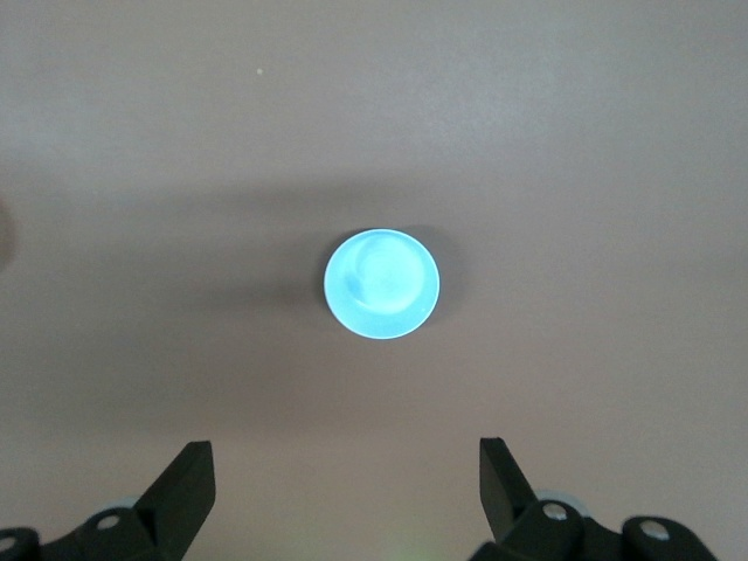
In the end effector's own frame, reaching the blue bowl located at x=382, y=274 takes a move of 2 cm to the right, 3 cm up and 35 cm forward.
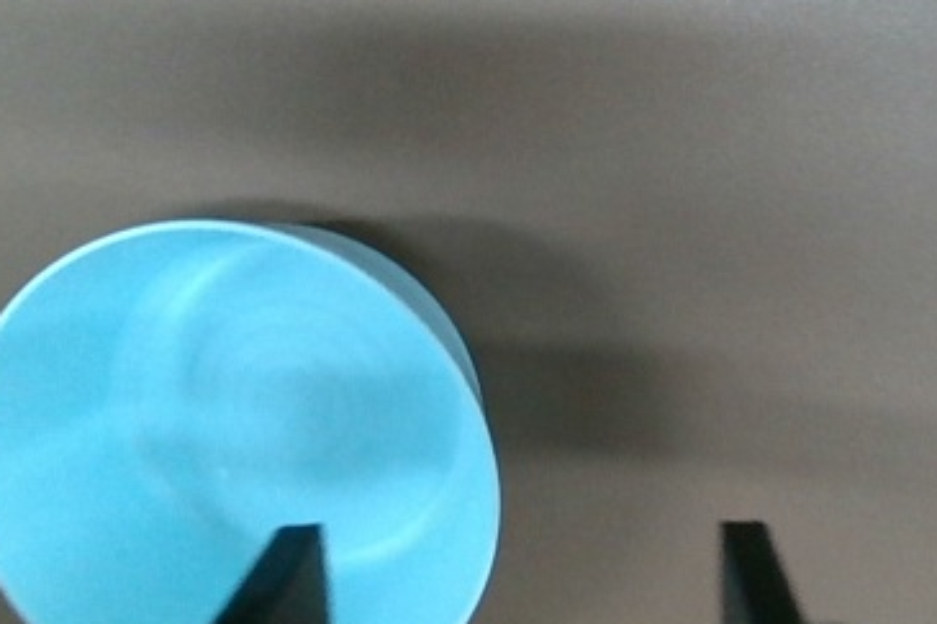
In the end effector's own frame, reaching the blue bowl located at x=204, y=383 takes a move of 9 cm to the left, 0 cm up and 10 cm forward.
